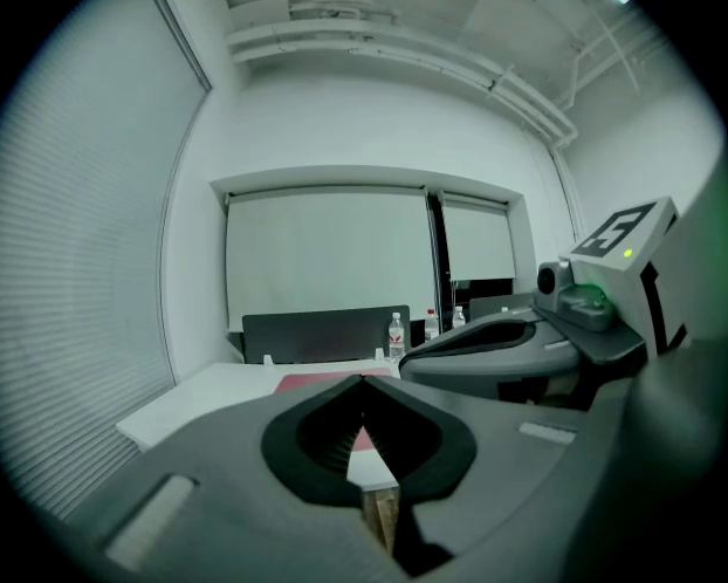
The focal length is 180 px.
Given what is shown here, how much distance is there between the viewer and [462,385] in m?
0.081

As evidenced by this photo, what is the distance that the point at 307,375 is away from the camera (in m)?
0.683

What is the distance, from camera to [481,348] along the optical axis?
9.1 centimetres

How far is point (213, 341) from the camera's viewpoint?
0.780 metres

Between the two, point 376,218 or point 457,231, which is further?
point 457,231

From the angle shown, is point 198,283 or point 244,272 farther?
point 244,272

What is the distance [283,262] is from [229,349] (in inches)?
25.63

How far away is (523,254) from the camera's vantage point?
1.134 metres

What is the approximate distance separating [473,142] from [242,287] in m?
1.887

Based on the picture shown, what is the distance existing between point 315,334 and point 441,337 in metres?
0.740

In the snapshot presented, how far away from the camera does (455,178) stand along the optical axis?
952 mm

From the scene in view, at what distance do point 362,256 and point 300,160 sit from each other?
64.3 centimetres

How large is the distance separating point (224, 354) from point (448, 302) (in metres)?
1.459

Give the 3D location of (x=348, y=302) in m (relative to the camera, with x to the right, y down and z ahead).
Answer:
(-0.089, 0.063, 0.990)

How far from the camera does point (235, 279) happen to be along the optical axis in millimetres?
901

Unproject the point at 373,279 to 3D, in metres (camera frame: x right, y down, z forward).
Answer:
(0.057, -0.071, 1.010)

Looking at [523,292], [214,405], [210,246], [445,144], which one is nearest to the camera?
[214,405]

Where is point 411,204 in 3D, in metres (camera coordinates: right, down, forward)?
(0.304, -0.557, 1.044)

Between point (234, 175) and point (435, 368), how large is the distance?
1219mm

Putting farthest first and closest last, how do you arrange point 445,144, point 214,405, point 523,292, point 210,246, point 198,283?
point 523,292, point 445,144, point 210,246, point 198,283, point 214,405

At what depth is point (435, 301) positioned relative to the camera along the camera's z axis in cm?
106.9

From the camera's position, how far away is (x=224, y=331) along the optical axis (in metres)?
0.882
